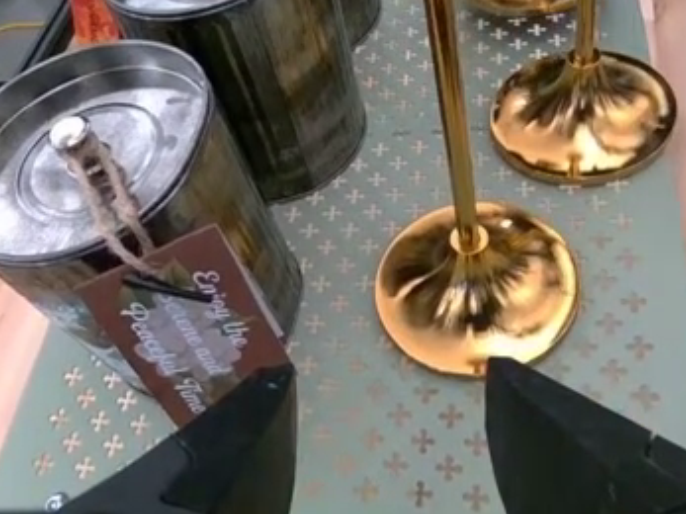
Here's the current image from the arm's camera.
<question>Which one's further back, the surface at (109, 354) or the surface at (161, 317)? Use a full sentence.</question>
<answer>Between the surface at (109, 354) and the surface at (161, 317), the one lying at greater depth is the surface at (109, 354).</answer>
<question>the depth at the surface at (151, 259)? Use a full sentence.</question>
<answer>Measured from the camera, the surface at (151, 259) is 146 mm away.</answer>
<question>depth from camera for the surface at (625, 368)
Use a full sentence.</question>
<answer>The surface at (625, 368) appears at a camera distance of 195 mm.</answer>
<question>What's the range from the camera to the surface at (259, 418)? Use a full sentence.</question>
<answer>By my estimate, the surface at (259, 418) is 80 mm from the camera.</answer>
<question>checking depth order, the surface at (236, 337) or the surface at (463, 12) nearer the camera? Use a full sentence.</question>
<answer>Depth-wise, of the surface at (236, 337) and the surface at (463, 12), the nearer is the surface at (236, 337).</answer>
